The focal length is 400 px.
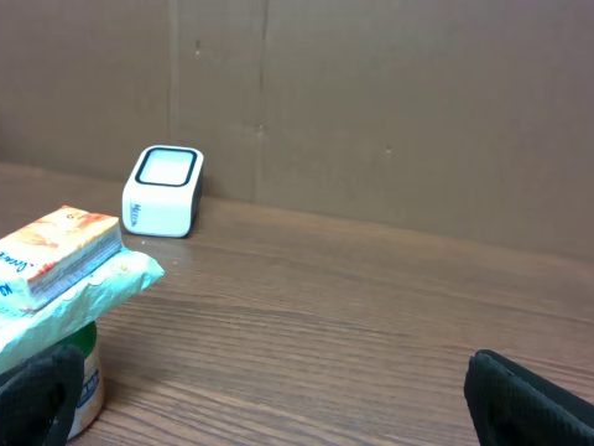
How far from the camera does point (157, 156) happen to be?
545 mm

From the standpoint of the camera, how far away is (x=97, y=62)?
0.609 m

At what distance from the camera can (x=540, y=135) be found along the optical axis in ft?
1.751

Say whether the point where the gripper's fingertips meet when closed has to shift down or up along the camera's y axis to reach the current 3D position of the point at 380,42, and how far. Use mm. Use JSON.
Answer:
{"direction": "up", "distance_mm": 268}

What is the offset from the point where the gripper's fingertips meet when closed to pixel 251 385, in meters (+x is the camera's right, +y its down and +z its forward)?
(-0.031, 0.094, 0.221)

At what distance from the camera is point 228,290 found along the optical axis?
42.5cm

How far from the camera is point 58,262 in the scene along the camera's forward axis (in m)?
0.221

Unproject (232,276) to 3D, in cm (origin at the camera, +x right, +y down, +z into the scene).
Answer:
(-7.4, 6.1, 45.0)

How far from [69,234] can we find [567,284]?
1.815 ft

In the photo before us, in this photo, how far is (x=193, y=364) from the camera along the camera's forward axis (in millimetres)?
327

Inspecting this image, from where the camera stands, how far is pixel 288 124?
0.588m

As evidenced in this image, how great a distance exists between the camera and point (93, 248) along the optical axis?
245 millimetres

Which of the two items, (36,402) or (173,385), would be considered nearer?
(36,402)

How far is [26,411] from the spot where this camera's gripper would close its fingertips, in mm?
51

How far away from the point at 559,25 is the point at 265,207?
1.452 ft

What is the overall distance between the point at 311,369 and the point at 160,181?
12.26 inches

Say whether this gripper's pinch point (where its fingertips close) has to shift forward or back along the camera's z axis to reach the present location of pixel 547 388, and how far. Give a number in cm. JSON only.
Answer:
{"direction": "back", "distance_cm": 2.1}

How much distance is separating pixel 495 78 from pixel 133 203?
0.483 meters

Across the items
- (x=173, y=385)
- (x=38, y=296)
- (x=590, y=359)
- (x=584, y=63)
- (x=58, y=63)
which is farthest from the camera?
(x=58, y=63)

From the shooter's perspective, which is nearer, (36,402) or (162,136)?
(36,402)

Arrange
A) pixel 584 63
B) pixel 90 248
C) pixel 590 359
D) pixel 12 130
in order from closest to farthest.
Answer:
1. pixel 90 248
2. pixel 590 359
3. pixel 584 63
4. pixel 12 130

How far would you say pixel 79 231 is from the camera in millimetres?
247

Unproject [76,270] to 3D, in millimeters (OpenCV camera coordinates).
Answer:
(-133, 29, 234)

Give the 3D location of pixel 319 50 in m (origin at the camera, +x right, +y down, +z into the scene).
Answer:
(0.030, -0.233, 0.541)

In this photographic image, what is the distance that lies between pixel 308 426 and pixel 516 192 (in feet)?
1.462

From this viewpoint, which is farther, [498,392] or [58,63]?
[58,63]

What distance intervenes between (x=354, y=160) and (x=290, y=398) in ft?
1.219
